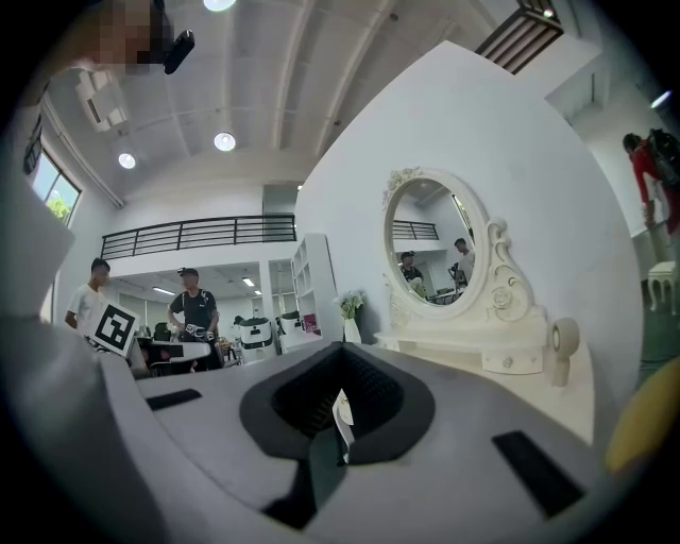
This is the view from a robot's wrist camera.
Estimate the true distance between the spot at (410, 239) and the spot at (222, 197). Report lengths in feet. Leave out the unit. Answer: 17.3
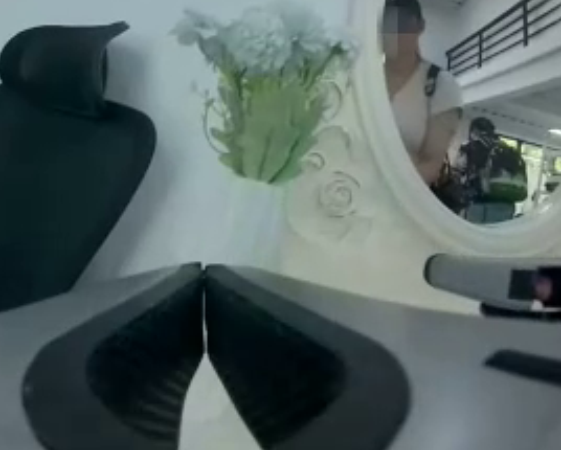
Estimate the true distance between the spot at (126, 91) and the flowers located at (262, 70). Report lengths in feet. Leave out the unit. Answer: 1.5
